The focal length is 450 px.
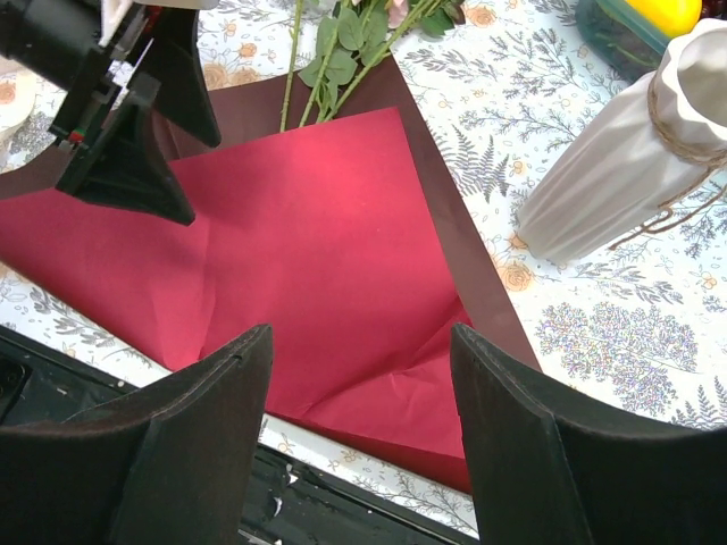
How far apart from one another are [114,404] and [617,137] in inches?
11.63

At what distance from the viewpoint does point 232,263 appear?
452 millimetres

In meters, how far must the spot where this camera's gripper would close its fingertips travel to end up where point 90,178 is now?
0.224

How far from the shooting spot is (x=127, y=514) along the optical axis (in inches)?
2.47

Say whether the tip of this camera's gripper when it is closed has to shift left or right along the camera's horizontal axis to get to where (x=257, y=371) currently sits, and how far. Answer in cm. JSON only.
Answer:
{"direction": "left", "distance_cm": 2.9}

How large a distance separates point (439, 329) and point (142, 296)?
11.25 inches

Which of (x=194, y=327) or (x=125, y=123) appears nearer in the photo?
(x=125, y=123)

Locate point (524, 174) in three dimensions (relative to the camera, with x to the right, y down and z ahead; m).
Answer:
(0.169, -0.109, 0.468)

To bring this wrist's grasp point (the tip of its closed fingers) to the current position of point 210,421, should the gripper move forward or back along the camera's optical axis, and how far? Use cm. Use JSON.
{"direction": "back", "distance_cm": 5.9}

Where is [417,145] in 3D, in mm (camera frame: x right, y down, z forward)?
(57, -141, 478)

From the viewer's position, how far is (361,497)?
0.409 metres

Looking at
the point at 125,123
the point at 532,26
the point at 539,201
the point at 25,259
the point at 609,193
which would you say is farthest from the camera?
the point at 532,26

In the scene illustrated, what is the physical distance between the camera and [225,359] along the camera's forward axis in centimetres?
10.9

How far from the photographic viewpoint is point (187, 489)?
0.079 metres

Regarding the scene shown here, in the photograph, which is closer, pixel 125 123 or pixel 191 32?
pixel 125 123

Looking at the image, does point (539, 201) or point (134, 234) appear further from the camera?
point (134, 234)

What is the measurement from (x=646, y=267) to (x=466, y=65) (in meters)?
0.289

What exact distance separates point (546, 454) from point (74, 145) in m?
0.319

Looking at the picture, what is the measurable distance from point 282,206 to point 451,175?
0.588ft

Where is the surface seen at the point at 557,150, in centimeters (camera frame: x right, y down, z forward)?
(20.6, -13.6, 47.3)

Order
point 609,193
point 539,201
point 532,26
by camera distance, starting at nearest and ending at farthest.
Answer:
point 609,193, point 539,201, point 532,26

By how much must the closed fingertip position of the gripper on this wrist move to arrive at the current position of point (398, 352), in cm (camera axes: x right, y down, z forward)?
(3.2, 4.9, 25.6)

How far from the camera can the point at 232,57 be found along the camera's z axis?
20.12 inches

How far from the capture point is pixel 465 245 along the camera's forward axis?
452 mm

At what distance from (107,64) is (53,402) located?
1.159ft

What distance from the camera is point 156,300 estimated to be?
433 millimetres

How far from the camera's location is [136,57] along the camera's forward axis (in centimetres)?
27.8
